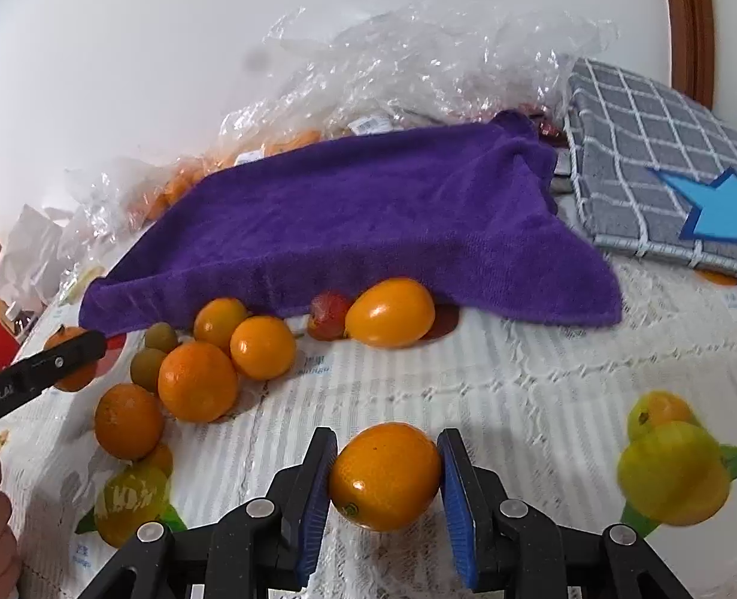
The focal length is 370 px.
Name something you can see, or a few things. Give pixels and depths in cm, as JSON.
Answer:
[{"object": "small red fruit", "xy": [329, 307], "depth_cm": 18.6}, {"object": "smooth orange fruit", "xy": [385, 476], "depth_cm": 9.0}]

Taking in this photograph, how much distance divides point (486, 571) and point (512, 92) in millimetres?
395

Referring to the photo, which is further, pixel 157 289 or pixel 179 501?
pixel 157 289

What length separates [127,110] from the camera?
0.468 m

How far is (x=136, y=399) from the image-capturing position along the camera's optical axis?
15.7cm

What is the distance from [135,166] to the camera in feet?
1.355

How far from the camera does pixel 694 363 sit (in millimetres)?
124

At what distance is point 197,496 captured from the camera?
0.137m

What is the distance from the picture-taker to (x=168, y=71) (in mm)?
433

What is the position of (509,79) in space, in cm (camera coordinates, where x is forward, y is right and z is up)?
(30.9, 13.8, 22.9)

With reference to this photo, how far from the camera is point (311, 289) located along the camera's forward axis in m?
0.201

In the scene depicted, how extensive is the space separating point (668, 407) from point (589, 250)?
0.085m

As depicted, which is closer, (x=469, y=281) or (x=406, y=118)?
(x=469, y=281)

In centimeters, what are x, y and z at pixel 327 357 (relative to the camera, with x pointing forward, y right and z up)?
(18.4, -2.1, -2.9)

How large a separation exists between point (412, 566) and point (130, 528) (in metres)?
0.134

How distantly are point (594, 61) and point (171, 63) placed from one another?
0.579 m

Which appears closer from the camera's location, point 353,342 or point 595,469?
point 595,469

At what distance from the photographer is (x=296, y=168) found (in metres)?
0.370
